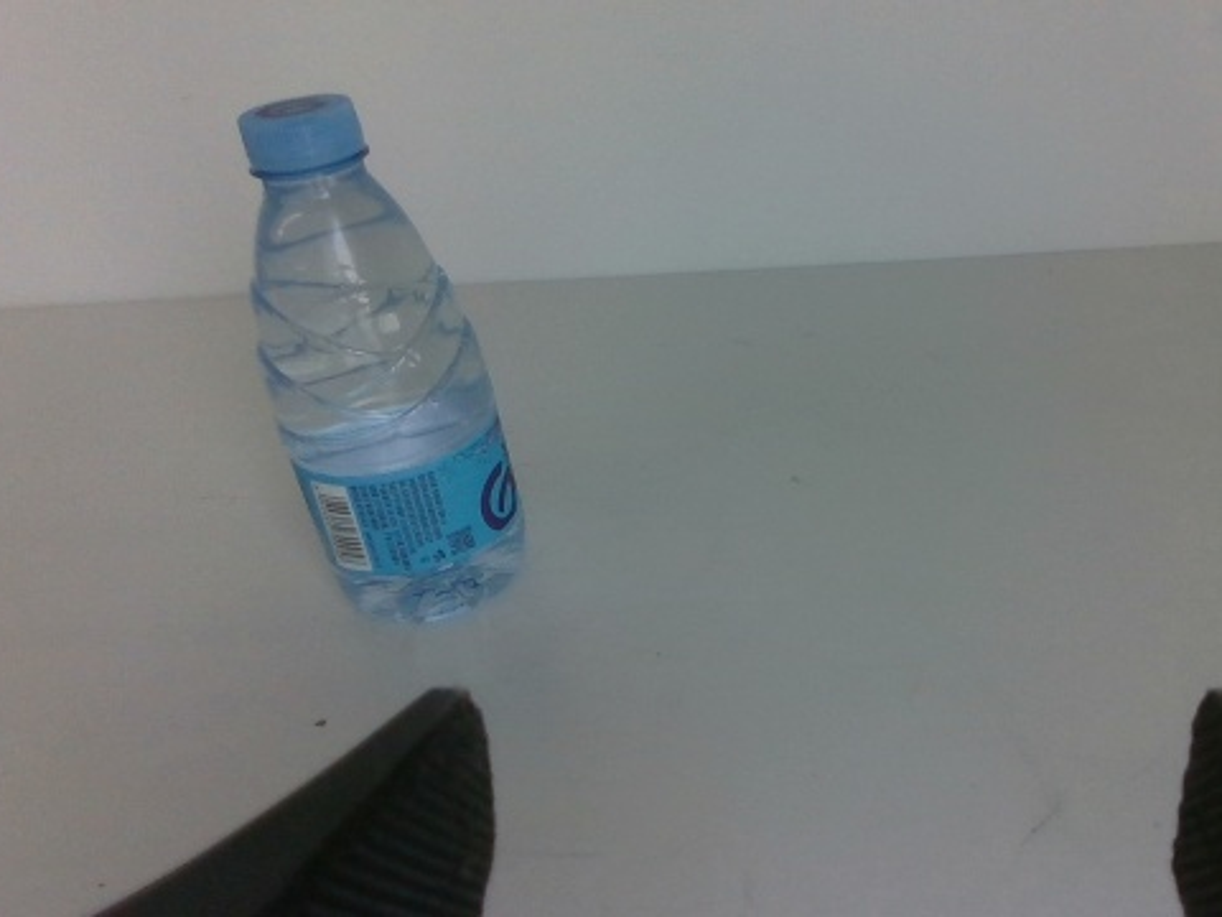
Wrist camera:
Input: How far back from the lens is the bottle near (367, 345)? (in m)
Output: 0.336
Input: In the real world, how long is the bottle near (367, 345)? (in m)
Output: 0.165
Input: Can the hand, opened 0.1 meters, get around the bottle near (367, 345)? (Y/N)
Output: Y
